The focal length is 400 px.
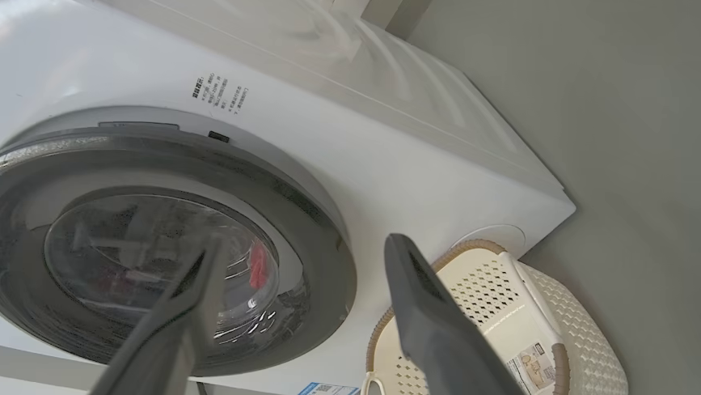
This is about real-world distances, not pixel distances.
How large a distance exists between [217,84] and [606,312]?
502 millimetres

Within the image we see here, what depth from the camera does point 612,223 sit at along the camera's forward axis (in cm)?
52.4

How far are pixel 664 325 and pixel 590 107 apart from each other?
0.31 m

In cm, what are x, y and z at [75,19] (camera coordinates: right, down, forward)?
(-22.9, -15.0, 30.5)

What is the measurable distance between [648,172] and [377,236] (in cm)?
32.4

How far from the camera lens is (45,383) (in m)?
1.47

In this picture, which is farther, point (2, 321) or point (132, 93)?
point (2, 321)

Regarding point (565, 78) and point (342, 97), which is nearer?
point (342, 97)

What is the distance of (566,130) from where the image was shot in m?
0.63

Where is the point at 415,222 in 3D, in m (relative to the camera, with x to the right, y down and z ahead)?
(0.081, 0.033, 0.513)

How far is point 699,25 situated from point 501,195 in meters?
0.30

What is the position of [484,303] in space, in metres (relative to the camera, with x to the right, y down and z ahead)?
(0.192, 0.154, 0.596)

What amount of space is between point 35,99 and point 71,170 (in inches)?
2.97

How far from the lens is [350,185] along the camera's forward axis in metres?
0.46

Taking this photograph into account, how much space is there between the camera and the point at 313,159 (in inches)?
16.95

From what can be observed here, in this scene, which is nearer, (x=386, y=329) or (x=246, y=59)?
(x=246, y=59)

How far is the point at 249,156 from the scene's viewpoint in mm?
371

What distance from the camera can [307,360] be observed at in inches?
27.56

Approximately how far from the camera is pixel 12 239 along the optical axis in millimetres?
393

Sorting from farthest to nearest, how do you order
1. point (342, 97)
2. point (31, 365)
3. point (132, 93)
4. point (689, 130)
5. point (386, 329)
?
point (31, 365) > point (386, 329) > point (689, 130) > point (342, 97) > point (132, 93)

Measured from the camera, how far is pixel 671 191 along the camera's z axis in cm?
47.8

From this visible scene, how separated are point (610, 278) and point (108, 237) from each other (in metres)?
0.65

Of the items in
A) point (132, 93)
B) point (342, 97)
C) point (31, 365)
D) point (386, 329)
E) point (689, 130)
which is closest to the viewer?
point (132, 93)
